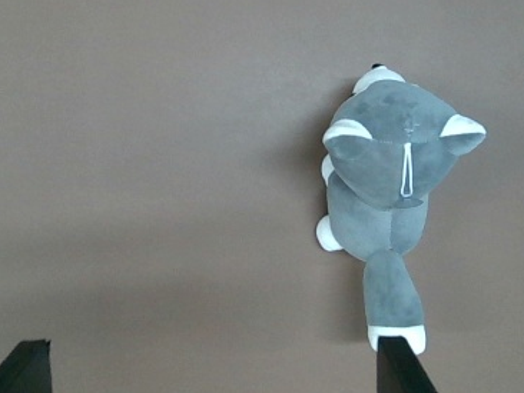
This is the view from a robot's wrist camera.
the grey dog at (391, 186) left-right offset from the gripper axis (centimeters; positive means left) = -13.6
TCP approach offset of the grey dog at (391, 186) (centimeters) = 31.8
